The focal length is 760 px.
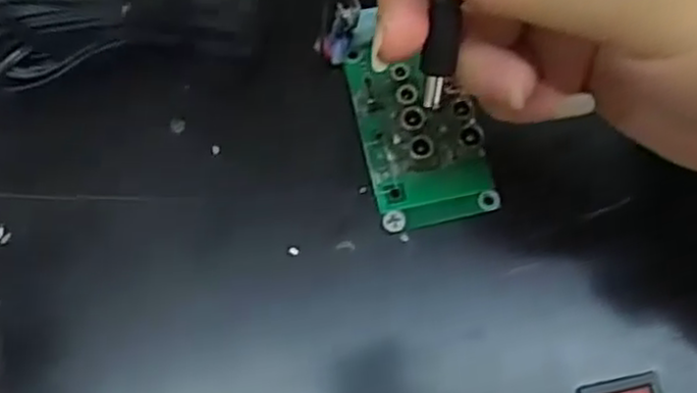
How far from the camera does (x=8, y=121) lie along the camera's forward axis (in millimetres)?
282

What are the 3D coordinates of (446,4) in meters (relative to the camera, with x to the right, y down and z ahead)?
(0.023, -0.046, 0.182)

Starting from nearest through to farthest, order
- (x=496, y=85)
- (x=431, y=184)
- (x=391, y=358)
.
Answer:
(x=496, y=85), (x=431, y=184), (x=391, y=358)

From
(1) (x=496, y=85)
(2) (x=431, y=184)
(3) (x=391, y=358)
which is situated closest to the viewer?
(1) (x=496, y=85)

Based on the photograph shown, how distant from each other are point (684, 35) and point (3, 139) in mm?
235

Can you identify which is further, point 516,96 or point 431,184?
point 431,184

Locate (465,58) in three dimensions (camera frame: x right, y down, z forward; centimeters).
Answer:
(2.9, -3.4, 18.9)

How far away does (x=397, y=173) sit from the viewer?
0.258 m

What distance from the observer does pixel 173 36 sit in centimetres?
26.0

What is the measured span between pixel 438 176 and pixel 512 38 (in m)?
0.064

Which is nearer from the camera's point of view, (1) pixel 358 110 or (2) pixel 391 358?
(1) pixel 358 110

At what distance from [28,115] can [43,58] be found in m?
0.031

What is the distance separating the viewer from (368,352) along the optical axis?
1.300 feet

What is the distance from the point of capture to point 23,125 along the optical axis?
11.28 inches

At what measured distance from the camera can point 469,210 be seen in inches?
10.05

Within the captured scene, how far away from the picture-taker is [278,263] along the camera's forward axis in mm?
368

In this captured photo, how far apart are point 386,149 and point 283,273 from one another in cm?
13.0

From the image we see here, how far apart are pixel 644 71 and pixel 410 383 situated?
0.266 meters

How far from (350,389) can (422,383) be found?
0.039 metres

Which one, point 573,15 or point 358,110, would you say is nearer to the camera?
point 573,15

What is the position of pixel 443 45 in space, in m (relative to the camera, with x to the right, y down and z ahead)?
(0.023, -0.037, 0.186)

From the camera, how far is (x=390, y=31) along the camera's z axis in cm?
17.8

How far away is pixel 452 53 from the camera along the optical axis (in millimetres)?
188
